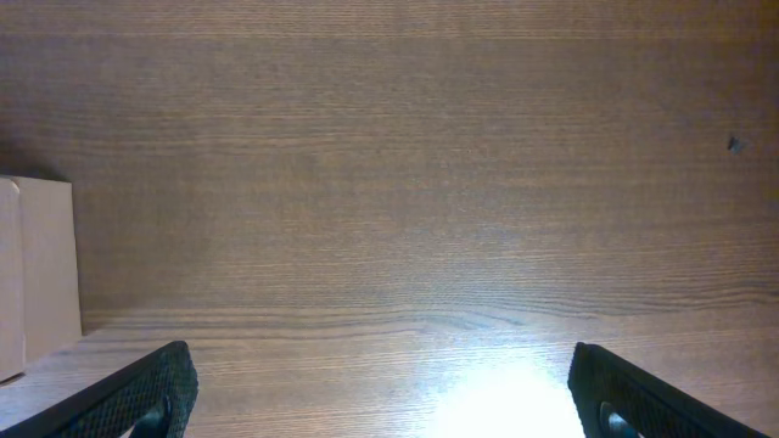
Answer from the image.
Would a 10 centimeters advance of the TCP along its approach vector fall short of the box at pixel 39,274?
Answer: yes
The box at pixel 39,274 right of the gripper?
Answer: no
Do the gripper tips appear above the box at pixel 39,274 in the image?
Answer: no
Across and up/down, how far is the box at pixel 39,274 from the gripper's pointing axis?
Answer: 25.8 centimeters left, then 8.7 centimeters down
